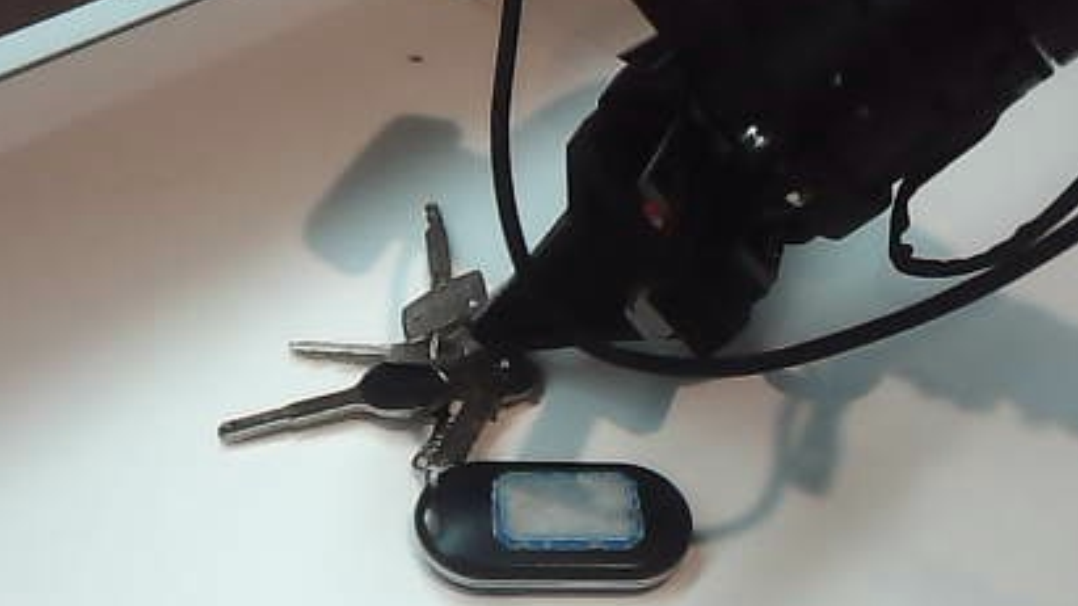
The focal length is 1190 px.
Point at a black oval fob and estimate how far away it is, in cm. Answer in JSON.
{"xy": [499, 523], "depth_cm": 29.4}
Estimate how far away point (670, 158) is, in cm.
25.9
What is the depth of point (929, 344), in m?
0.364
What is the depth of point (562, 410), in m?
0.336
